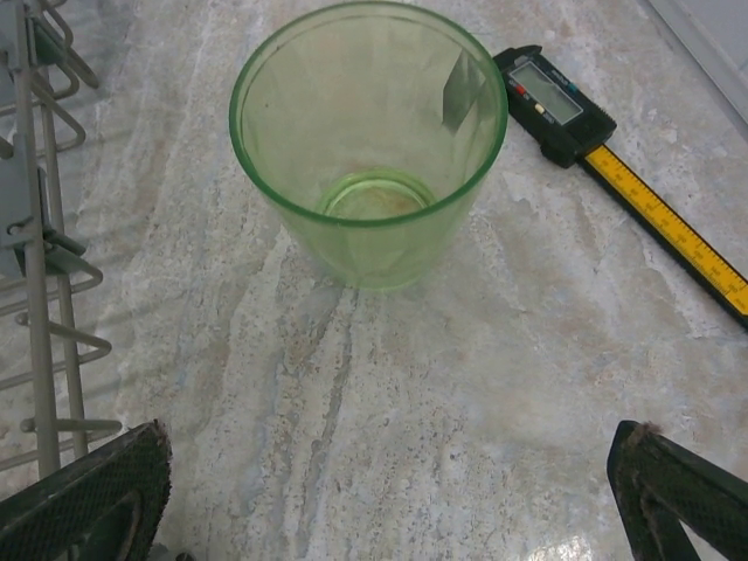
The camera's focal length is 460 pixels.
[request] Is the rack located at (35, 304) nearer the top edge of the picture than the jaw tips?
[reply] Yes.
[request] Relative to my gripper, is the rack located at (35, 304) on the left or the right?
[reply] Left.
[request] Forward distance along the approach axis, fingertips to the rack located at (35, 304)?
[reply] About 4.2 cm.
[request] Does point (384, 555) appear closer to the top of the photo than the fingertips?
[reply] No.
